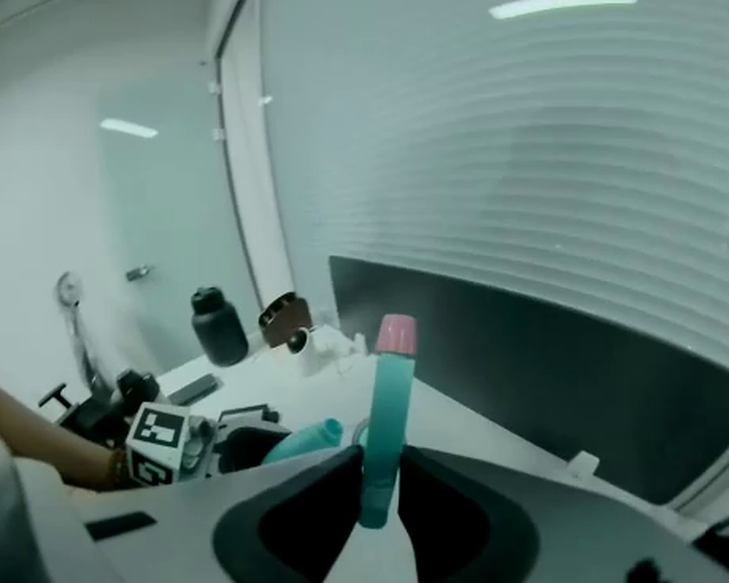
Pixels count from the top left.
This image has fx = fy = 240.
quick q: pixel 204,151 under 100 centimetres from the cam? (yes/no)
No.

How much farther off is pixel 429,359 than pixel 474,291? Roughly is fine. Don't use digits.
Twelve centimetres.

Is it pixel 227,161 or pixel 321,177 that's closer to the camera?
Pixel 321,177.

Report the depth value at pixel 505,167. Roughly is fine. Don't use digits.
Twenty-nine centimetres.

